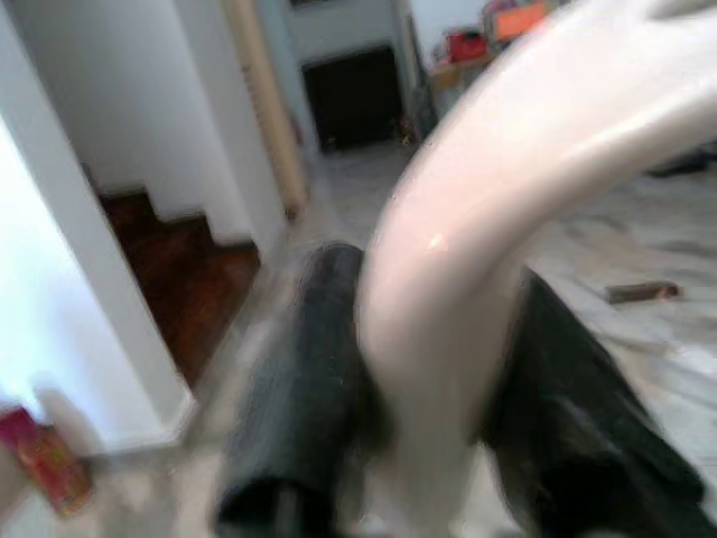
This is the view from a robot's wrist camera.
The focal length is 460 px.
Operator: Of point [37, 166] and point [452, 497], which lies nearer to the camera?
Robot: Point [452, 497].
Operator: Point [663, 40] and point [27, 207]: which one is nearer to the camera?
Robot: Point [663, 40].
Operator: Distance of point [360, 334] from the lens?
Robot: 0.063 m.
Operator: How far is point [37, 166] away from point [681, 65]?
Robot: 1.097 m.
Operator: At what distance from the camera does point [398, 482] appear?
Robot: 0.076 m.
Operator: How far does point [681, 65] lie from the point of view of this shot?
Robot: 0.060 m.
